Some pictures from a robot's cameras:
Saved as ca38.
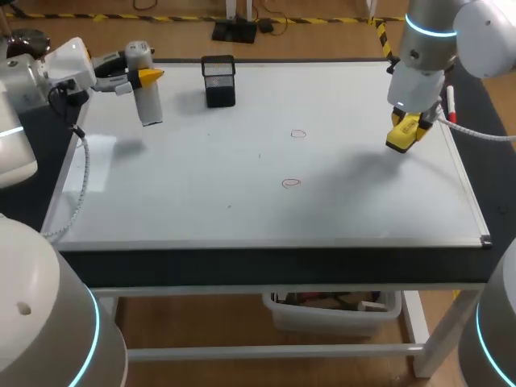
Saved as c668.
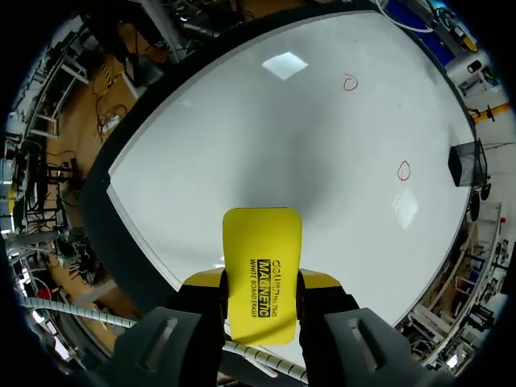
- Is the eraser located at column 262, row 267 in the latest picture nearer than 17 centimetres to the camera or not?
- yes
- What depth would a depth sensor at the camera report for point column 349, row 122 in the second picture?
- 18.8 centimetres
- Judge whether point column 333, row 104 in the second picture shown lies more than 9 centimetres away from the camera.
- yes
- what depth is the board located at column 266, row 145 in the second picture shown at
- 18.8 centimetres
